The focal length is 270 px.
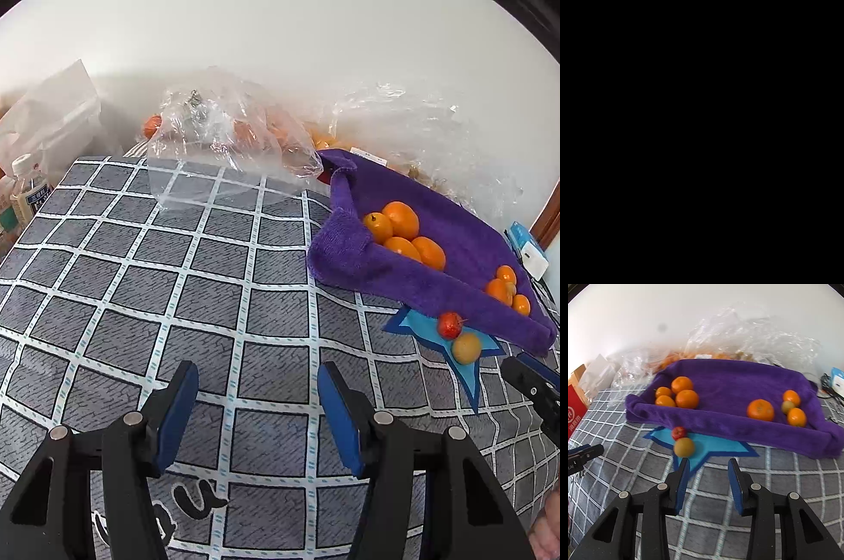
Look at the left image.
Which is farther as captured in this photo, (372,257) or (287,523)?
(372,257)

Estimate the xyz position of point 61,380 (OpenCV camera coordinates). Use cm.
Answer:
(-10.9, 4.9, 9.3)

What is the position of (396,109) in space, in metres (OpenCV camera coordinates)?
(0.193, -0.277, 0.334)

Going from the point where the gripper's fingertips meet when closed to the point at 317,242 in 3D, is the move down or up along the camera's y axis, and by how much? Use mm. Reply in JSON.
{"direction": "up", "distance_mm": 69}

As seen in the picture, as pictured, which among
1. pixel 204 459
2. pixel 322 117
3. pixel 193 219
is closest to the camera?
pixel 204 459

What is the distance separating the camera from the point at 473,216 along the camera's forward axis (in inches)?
13.21

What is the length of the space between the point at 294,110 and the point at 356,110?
0.342 feet

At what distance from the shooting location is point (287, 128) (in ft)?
0.915

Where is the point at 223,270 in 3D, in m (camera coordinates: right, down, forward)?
(-0.038, -0.006, 0.175)

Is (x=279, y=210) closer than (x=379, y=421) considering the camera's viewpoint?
No

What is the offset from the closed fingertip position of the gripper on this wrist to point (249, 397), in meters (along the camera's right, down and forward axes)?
(-0.004, 0.015, -0.004)

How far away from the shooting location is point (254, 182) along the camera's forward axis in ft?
0.816

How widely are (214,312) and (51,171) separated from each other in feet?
1.200

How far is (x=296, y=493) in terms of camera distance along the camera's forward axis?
0.093m

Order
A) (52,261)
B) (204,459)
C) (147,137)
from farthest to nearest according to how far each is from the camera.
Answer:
1. (147,137)
2. (52,261)
3. (204,459)

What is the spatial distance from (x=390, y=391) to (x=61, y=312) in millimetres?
207

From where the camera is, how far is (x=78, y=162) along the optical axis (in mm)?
204

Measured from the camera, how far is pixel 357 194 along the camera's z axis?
29.4cm

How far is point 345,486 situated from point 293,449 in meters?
0.035

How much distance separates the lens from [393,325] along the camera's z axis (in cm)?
18.1

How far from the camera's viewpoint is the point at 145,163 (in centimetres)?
22.6

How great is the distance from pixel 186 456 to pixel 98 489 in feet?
0.158

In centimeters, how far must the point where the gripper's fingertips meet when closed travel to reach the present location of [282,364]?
1.8

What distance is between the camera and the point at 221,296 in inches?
6.30

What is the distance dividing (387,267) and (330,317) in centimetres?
5.7

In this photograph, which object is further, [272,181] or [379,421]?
[272,181]

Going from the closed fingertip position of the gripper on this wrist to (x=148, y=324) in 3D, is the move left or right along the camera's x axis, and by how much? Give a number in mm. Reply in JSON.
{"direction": "left", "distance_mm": 63}
